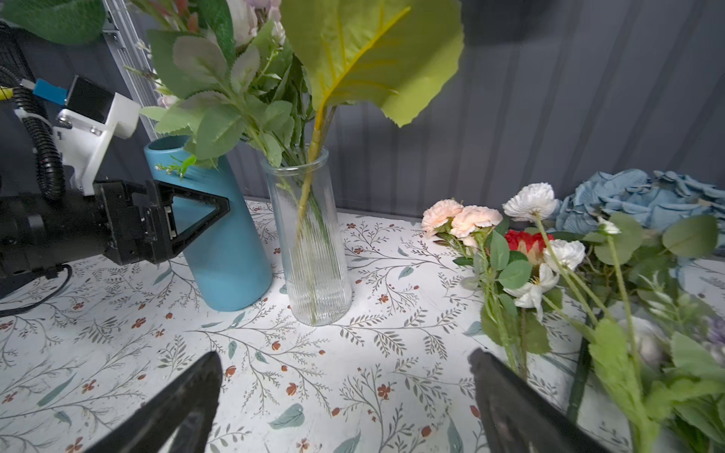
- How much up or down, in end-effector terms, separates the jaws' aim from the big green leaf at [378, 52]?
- 10 cm up
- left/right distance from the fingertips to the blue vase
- 15 cm left
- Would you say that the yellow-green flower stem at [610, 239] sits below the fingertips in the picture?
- no
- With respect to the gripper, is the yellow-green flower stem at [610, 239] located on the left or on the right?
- right
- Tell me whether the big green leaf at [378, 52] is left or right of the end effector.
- right
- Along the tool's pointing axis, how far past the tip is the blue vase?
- 20 cm
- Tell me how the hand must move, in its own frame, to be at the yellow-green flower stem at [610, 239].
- 29 cm right, 5 cm down, 17 cm forward
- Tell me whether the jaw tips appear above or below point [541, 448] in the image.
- above
